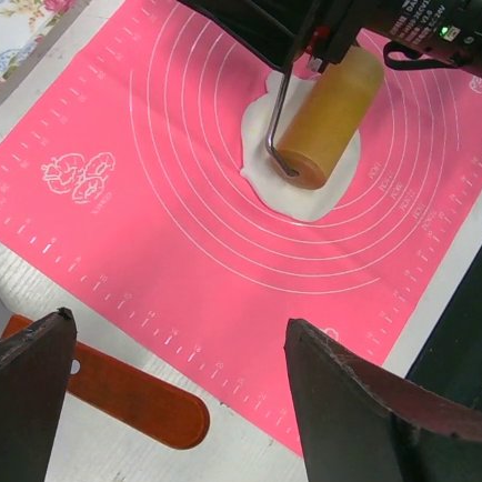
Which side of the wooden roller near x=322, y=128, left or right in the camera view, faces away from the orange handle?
right
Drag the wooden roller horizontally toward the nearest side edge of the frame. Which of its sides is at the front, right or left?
right
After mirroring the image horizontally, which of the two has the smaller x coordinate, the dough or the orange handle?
the dough
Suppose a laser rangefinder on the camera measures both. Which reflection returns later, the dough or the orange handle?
the dough
